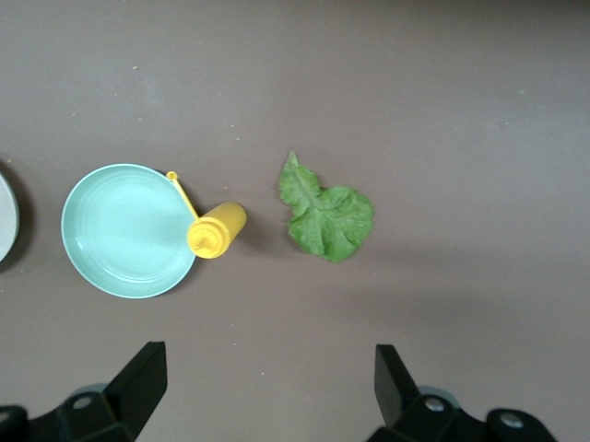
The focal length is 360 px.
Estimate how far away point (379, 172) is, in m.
0.522
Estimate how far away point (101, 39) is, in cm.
49.1
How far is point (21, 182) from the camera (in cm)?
52.5
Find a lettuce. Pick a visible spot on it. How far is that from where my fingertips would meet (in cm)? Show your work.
Where the fingertips would meet: at (273, 352), depth: about 16.4 cm
Lettuce: at (328, 219), depth: about 52.0 cm
Forward = object depth - fingertip depth = 52.0 - 16.4 = 35.6 cm
Right of the fingertips: about 5.6 cm
Down from the fingertips: about -6.4 cm
Distance = sqrt(forward^2 + right^2 + down^2) = sqrt(35.6^2 + 5.6^2 + (-6.4)^2) = 36.6 cm
